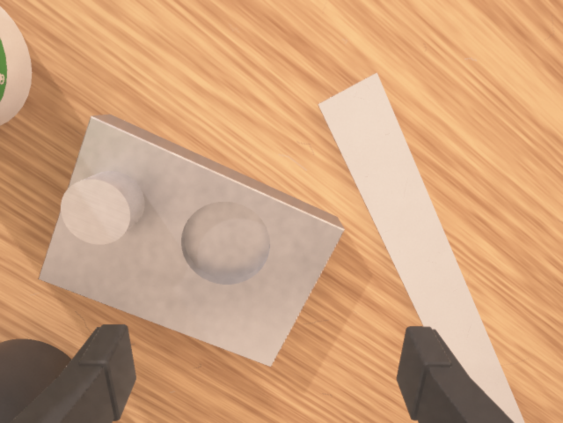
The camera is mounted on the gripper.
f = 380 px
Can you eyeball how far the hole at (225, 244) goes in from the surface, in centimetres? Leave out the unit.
0.5
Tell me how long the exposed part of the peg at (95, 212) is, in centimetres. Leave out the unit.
1.6
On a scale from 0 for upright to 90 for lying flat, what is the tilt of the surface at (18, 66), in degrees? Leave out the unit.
0
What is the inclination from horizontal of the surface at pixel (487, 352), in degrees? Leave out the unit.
0
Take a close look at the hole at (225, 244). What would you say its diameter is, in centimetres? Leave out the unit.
3.6
